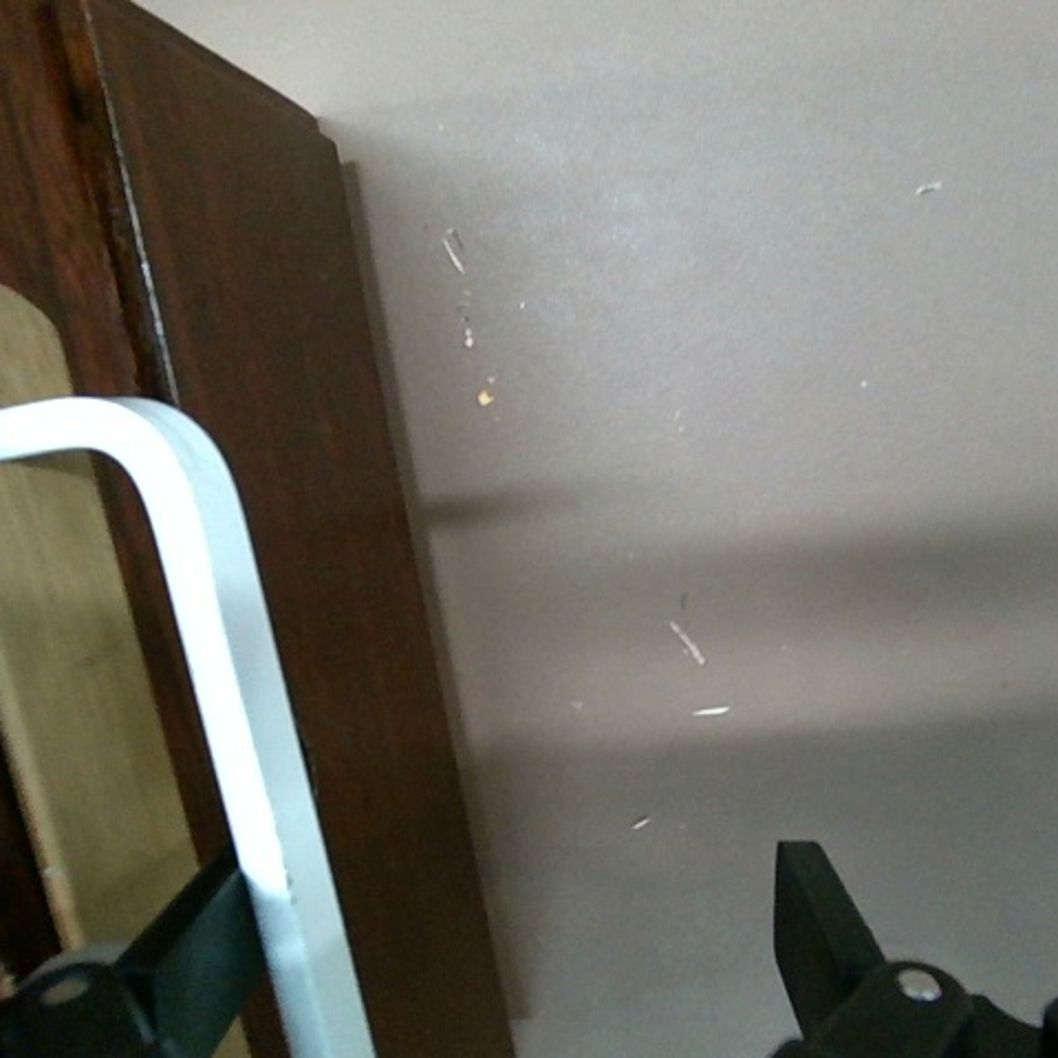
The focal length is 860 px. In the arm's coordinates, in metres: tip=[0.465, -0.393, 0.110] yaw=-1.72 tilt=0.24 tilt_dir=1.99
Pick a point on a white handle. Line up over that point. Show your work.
White handle: pixel (168, 457)
Going straight down, the gripper lands at: (618, 657)
Error right in the picture ≈ -0.043 m
Error up in the picture ≈ 0.082 m
Picture right, in the arm's axes = (cos(yaw), sin(yaw)) = (cos(-1.72), sin(-1.72)) = (-0.149, -0.989)
Picture up, in the arm's axes = (-sin(yaw), cos(yaw)) = (0.989, -0.149)
Move = error right * picture right + error up * picture up = -0.043 * (-0.149, -0.989) + 0.082 * (0.989, -0.149) = (0.088, 0.030) m
Target = tip + move = (0.465, -0.393) + (0.088, 0.030) = (0.553, -0.363) m
Length of the move = sqrt(0.088^2 + 0.030^2) = 0.093 m
Lined up before the move (within 0.02 m)? 0.093 >= 0.02, so no
